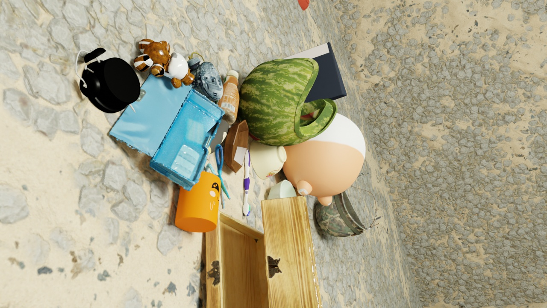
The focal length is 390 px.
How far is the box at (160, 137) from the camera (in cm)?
75.3
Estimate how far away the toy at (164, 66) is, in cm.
77.1
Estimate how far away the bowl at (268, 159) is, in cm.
111.4
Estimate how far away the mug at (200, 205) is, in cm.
77.1
